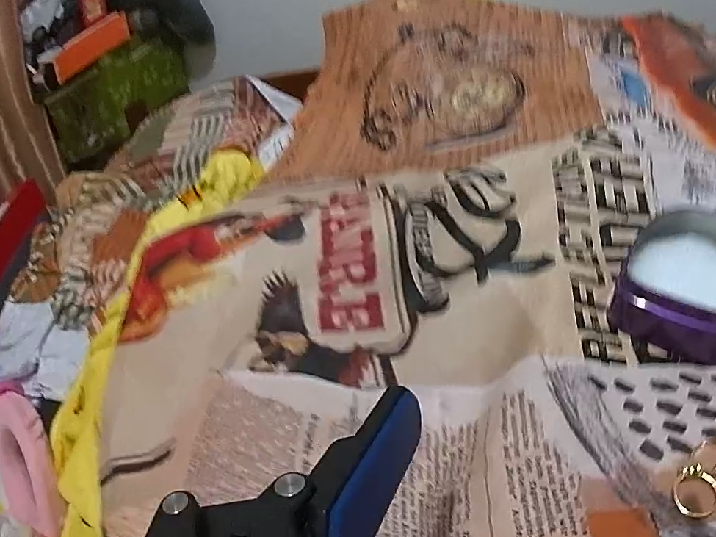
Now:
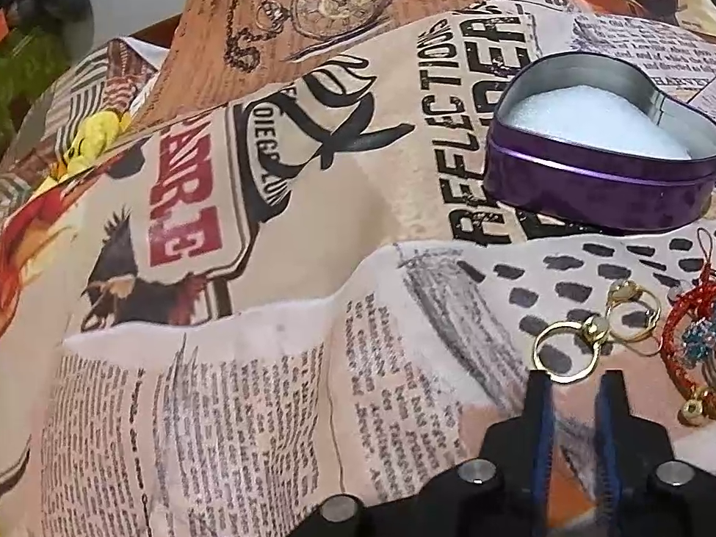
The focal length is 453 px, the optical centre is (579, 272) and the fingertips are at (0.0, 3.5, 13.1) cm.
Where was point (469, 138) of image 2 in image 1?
[597, 274]
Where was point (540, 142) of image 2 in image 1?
[656, 295]
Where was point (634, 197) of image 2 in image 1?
out of view
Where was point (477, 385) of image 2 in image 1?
[594, 462]
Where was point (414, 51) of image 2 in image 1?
[551, 183]
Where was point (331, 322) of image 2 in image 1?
[487, 406]
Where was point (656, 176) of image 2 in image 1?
out of view
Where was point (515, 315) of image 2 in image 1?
[626, 417]
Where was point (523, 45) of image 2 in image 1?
[642, 187]
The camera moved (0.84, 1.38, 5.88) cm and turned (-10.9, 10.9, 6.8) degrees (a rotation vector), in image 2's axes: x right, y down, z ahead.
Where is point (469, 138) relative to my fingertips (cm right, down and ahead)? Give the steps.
Same point in image 1: (597, 274)
Lens distortion: too large to triangulate
Depth ≈ 19.7 cm
Right of the camera ≈ -5.0 cm
Down from the camera ≈ -6.1 cm
From the fingertips = (right, down, depth) - fingertips = (-5.0, -6.1, 19.7) - (0.0, 3.5, 13.1) = (-5.0, -9.6, 6.6) cm
Is that point where the fingertips would close? no
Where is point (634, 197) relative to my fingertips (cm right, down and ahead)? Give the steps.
Same point in image 1: out of view, so can't triangulate
Depth ≈ 16.8 cm
Right of the camera = (x - centre x) × depth / focal length = (634 - 579) × 16.8 / 453 = 2.0 cm
Down from the camera = (y - centre y) × depth / focal length = (197 - 272) × 16.8 / 453 = -2.8 cm
From the fingertips = (right, down, depth) - fingertips = (2.0, -2.8, 16.8) - (0.0, 3.5, 13.1) = (2.0, -6.3, 3.7) cm
Is that point where the fingertips would close? no
